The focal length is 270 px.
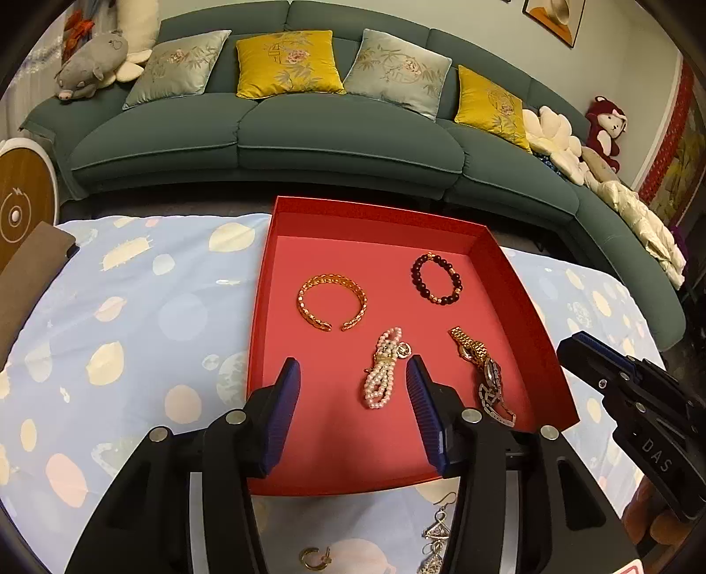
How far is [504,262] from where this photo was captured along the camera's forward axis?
0.863 feet

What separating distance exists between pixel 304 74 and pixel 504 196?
87.5 centimetres

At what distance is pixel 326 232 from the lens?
0.28m

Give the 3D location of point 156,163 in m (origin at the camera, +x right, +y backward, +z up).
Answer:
(-0.604, -0.597, 0.406)

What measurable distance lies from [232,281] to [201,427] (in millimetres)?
130

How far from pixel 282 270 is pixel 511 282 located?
0.23m

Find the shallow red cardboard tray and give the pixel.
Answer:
[283, 212]

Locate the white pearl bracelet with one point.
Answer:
(383, 374)

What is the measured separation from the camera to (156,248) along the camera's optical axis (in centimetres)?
23.5

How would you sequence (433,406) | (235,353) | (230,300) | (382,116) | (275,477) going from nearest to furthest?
(433,406) < (275,477) < (235,353) < (230,300) < (382,116)

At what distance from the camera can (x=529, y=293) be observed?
0.31 metres

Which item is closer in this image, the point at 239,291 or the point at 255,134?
the point at 239,291

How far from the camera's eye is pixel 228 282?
0.752 feet

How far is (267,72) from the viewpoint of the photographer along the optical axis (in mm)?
731

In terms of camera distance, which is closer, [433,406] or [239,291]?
[433,406]

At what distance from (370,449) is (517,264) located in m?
0.33

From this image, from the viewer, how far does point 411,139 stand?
0.72m

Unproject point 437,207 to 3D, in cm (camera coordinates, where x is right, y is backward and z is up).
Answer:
(32.3, -99.9, 34.9)

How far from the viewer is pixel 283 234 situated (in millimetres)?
277
